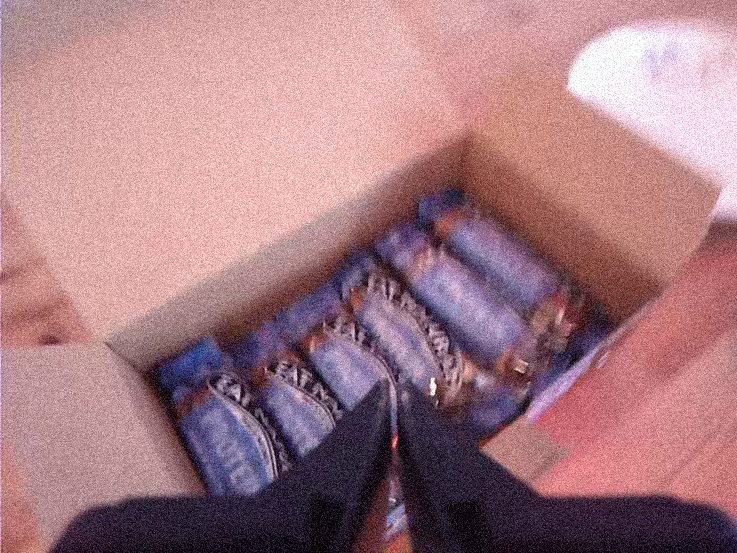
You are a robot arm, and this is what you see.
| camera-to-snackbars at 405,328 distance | 12.2in |
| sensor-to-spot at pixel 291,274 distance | 12.2in |
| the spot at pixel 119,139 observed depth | 10.4in |
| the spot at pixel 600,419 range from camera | 12.0in |
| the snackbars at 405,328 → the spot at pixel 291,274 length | 3.0in |
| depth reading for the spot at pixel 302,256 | 11.9in |
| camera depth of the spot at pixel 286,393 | 11.8in |
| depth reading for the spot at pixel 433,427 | 4.0in |
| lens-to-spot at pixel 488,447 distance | 9.5in |
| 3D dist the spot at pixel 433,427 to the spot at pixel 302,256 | 8.4in |
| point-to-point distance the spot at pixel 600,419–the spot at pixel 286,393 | 7.2in |
